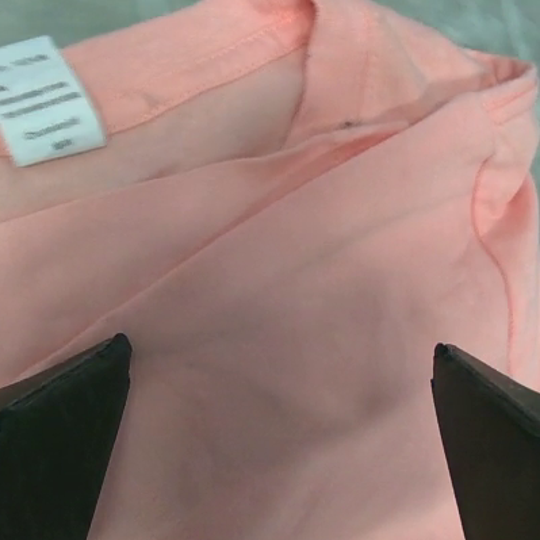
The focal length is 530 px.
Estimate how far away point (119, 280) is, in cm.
15.0
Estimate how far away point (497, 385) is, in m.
0.109
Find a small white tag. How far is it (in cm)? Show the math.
Location: (48, 121)
Edge pixels: (6, 46), (65, 156)
Apparent span = √((65 − 6)² + (156 − 46)²) = 125 px
Physical span ≈ 3.6 cm
Distance = focal length × physical span ÷ apparent span = 530 × 3.6 ÷ 125 = 15.3 cm
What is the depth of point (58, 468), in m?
0.108
